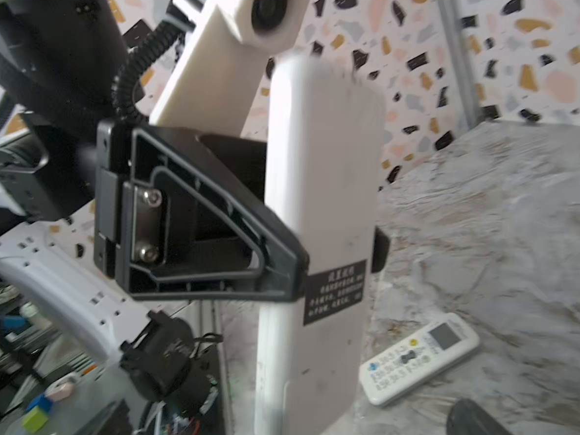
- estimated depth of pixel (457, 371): 34.4 cm
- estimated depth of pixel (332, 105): 10.6 cm
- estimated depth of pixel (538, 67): 62.2 cm
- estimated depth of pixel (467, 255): 46.7 cm
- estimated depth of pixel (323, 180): 10.8 cm
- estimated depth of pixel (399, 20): 72.2 cm
